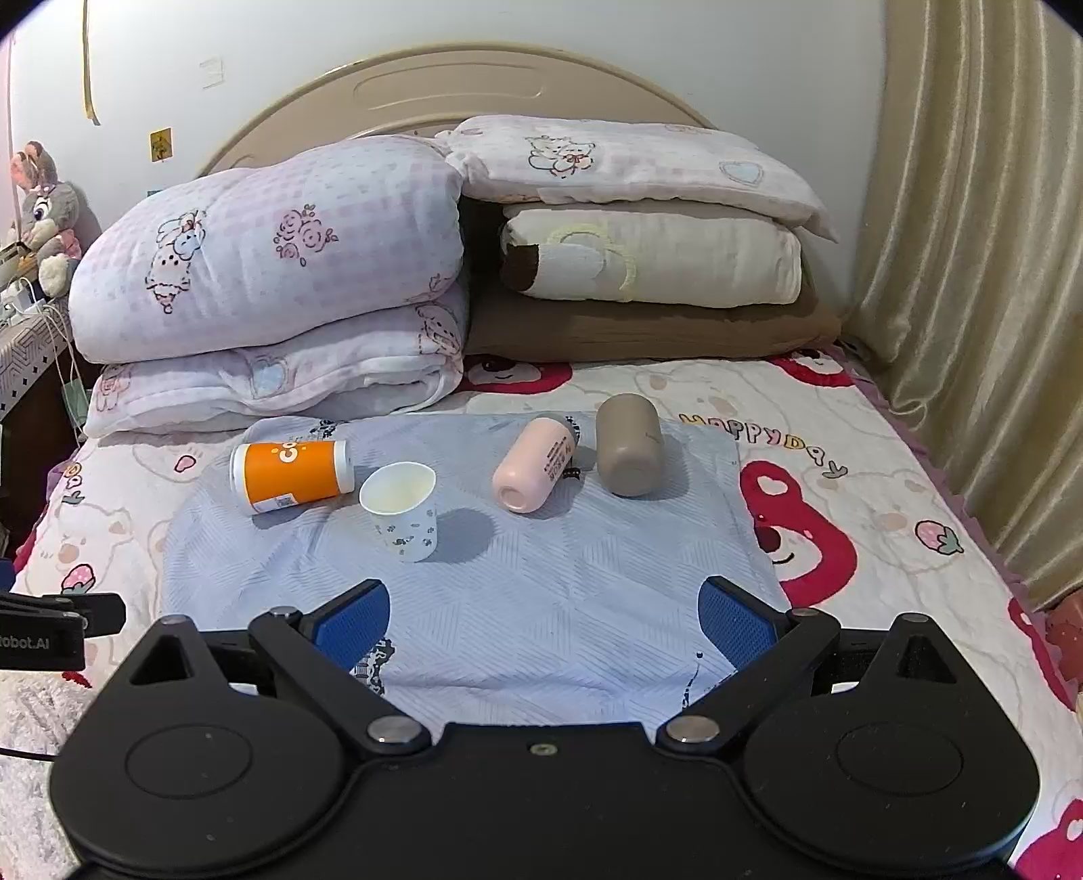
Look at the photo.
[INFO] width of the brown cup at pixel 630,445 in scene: 2.9 in
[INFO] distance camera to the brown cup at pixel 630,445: 20.8 in
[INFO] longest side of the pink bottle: 4.6 in
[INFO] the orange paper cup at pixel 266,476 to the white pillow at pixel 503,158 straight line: 21.1 in
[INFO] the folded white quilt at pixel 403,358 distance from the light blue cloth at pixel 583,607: 15.8 in
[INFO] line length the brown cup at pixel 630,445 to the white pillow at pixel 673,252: 14.0 in
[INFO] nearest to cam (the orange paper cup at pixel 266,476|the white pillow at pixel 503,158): The orange paper cup
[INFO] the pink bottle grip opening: 2.4 in
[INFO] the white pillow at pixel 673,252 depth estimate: 27.2 in
